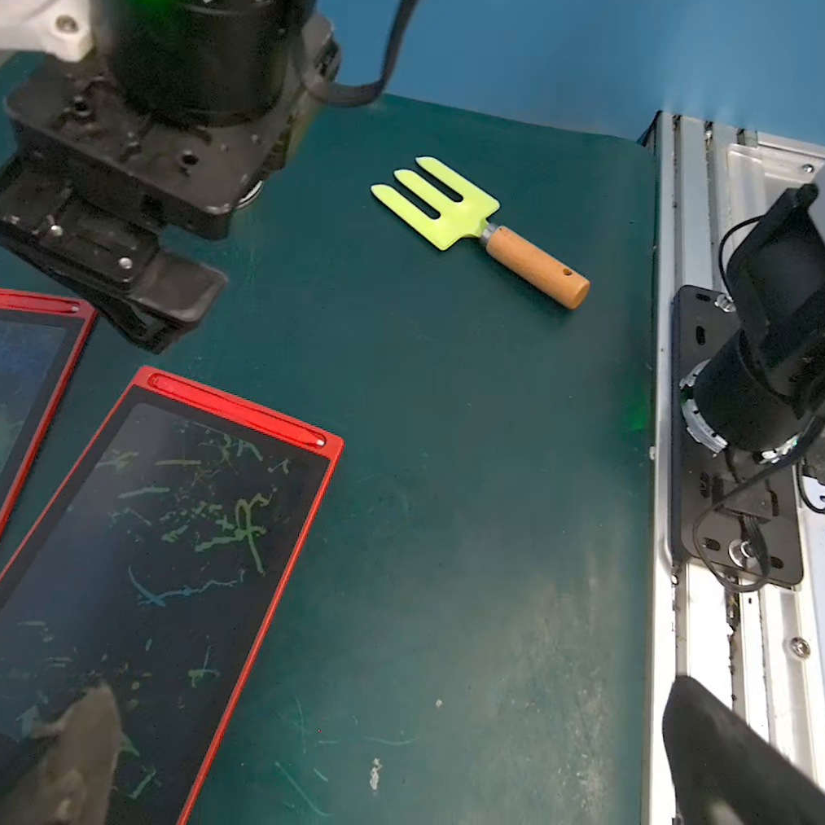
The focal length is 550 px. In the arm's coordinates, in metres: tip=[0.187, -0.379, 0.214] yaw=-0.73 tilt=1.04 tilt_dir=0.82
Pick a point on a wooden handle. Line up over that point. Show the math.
Wooden handle: pixel (539, 267)
Where the gripper would land: (373, 732)
Offset right in the image ~ 0.112 m
Offset up in the image ~ 0.260 m
Image right, in the arm's axes = (cos(yaw), sin(yaw)) = (cos(-0.73), sin(-0.73)) = (0.745, -0.667)
Image up, in the arm's axes = (-sin(yaw), cos(yaw)) = (0.667, 0.745)
Move = offset right * image right + offset up * image up = 0.112 * (0.745, -0.667) + 0.260 * (0.667, 0.745) = (0.257, 0.119) m
Target = tip + move = (0.187, -0.379) + (0.257, 0.119) = (0.444, -0.260) m
Length of the move = sqrt(0.257**2 + 0.119**2) = 0.283 m
Lined up to begin with (within 0.02 m)? 0.283 >= 0.02, so no
